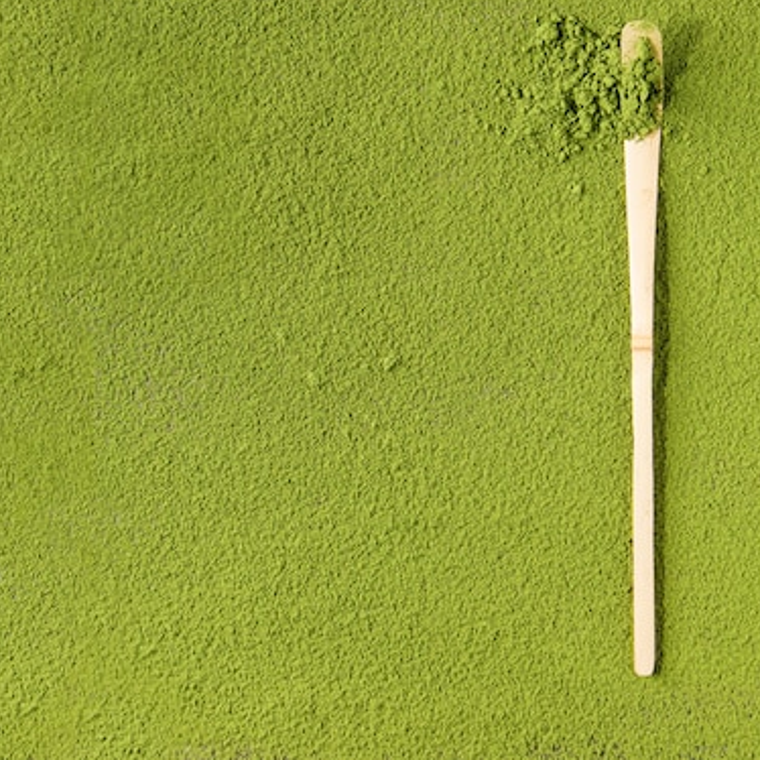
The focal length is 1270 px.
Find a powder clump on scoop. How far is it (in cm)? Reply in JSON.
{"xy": [582, 90], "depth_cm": 34.4}
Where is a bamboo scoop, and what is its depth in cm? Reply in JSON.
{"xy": [641, 358], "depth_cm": 34.6}
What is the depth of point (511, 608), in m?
0.356
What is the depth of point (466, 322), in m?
0.354
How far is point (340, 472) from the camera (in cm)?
35.7
